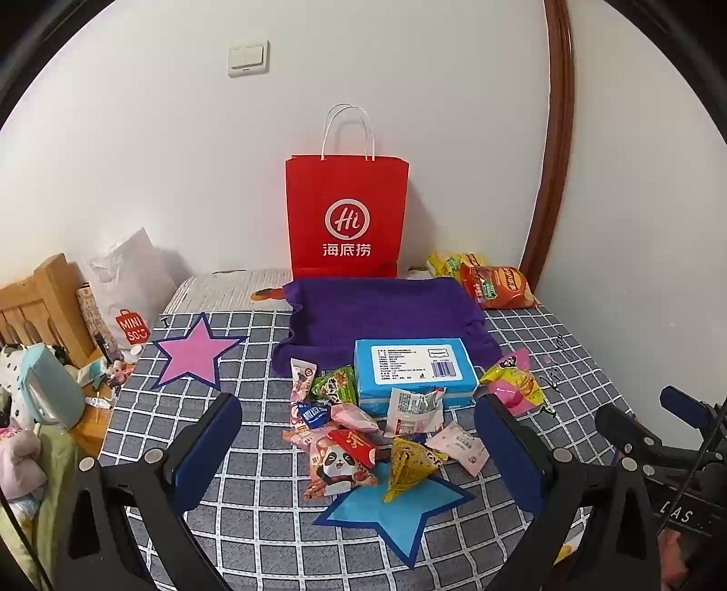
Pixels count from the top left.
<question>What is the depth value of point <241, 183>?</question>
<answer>53.9 cm</answer>
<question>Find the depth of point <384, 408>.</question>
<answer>34.5 cm</answer>
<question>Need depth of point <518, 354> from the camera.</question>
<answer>38.1 cm</answer>
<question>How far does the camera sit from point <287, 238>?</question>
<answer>63.5 cm</answer>
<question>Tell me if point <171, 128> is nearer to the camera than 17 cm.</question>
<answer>No</answer>
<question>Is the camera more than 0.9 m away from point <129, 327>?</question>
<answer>No</answer>
